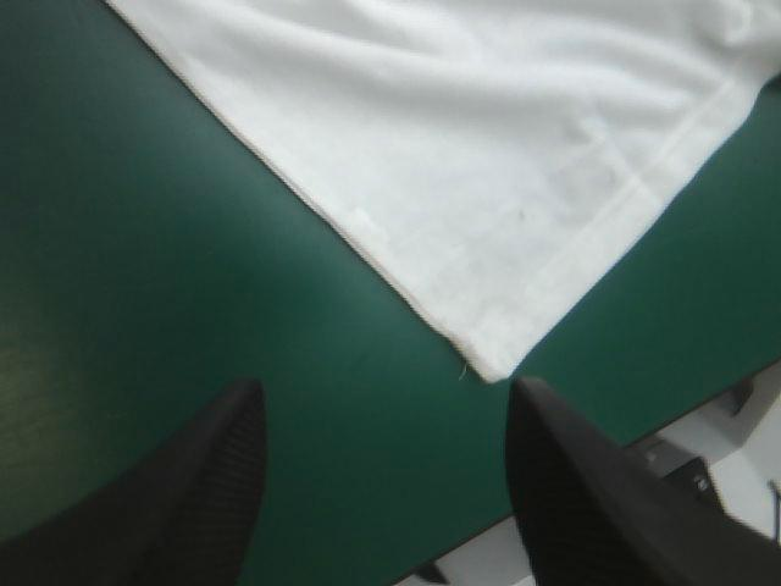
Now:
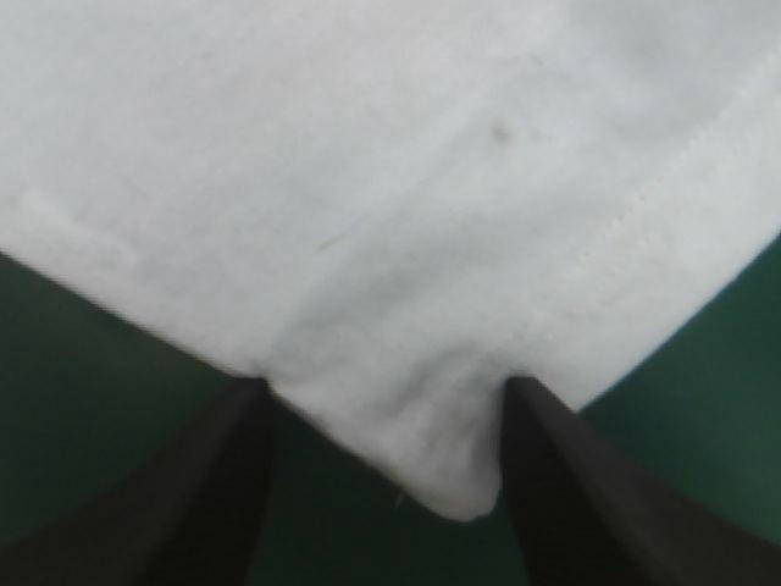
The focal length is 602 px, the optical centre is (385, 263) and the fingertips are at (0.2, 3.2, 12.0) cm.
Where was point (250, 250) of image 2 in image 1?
[428, 242]
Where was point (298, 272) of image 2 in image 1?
[443, 255]
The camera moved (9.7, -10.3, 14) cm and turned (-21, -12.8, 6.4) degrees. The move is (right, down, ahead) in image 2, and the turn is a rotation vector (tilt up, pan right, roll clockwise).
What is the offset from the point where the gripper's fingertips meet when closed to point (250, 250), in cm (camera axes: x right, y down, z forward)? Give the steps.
Match in image 1: (428, 242)
Lens distortion: small
Without the rotation = (428, 242) rotated by (21, 12.8, -6.4) degrees = (563, -13)
Parallax in x = 563 - 250 = 313 px
Pixels from centre = 563 - 385 = 178 px
Depth = (focal length * move right - pixels from centre * move ahead) / parallax = (602 * 9.7 - 178 * 14) / 313 = (5839.4 - 2492) / 313 = 3347.4 / 313 = 10.7 cm
Right of the camera = (x - centre x) * depth / focal length = (250 - 385) * 10.7 / 602 = -2.4 cm
Down from the camera = (y - centre y) * depth / focal length = (250 - 263) * 10.7 / 602 = -0.2 cm
From the fingertips = (right, down, depth) - fingertips = (-2.4, -0.2, 10.7) - (0.2, 3.2, 12.0) = (-2.6, -3.4, -1.3) cm
Is that point where the fingertips would close? no
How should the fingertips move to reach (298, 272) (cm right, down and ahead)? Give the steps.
Match in image 1: (443, 255)
Lens distortion: small
Without the rotation = (443, 255) rotated by (21, 12.8, -6.4) degrees = (581, 0)
Parallax in x = 581 - 298 = 283 px
Pixels from centre = 581 - 385 = 196 px
Depth = (focal length * move right - pixels from centre * move ahead) / parallax = (602 * 9.7 - 196 * 14) / 283 = (5839.4 - 2744) / 283 = 3095.4 / 283 = 10.9 cm
Right of the camera = (x - centre x) * depth / focal length = (298 - 385) * 10.9 / 602 = -1.6 cm
Down from the camera = (y - centre y) * depth / focal length = (272 - 263) * 10.9 / 602 = 0.2 cm
From the fingertips = (right, down, depth) - fingertips = (-1.6, 0.2, 10.9) - (0.2, 3.2, 12.0) = (-1.8, -3.0, -1.1) cm
Is that point where the fingertips would close? no
